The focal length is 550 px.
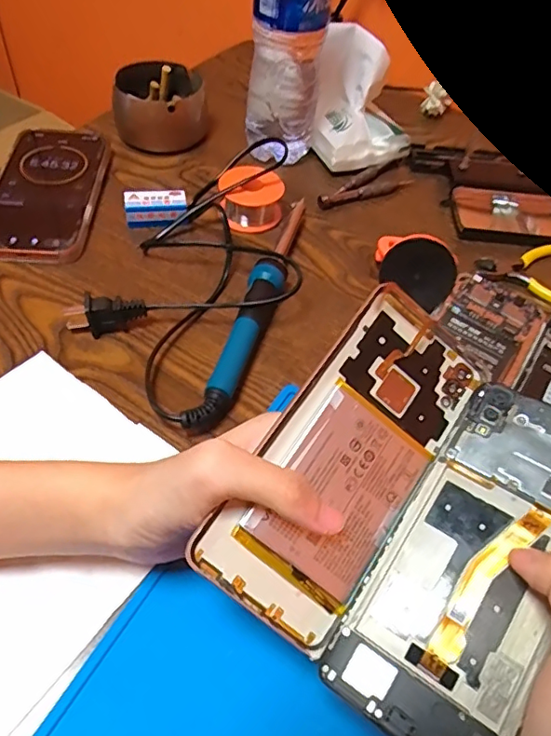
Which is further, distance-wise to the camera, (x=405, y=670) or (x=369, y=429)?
(x=369, y=429)

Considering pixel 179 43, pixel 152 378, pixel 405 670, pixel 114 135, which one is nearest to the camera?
pixel 405 670

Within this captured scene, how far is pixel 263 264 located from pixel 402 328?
0.163 metres

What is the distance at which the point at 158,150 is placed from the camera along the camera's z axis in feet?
1.724

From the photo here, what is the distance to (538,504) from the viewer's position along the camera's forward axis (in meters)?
0.230

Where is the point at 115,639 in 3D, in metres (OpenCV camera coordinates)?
(-0.075, 0.128, 0.257)

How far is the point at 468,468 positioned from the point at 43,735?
21.5 cm

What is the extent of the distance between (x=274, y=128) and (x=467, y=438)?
0.363m

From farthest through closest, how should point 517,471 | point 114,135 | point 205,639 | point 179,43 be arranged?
point 179,43 > point 114,135 > point 205,639 > point 517,471

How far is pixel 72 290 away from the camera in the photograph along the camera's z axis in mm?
400

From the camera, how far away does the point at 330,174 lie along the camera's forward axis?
1.720ft

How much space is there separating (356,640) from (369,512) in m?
0.050

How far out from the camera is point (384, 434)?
245mm

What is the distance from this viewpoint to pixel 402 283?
40.9 cm

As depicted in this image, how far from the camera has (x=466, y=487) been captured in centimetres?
23.9

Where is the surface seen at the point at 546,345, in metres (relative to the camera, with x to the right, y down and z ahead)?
(0.193, -0.016, 0.388)

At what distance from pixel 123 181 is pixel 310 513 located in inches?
15.56

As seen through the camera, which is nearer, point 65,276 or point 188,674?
point 188,674

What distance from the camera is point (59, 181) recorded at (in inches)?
18.23

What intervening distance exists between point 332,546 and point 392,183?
387mm

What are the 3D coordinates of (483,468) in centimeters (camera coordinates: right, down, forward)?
(9.1, 4.4, 23.9)

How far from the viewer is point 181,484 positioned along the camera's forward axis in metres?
0.209

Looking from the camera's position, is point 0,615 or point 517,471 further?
point 0,615
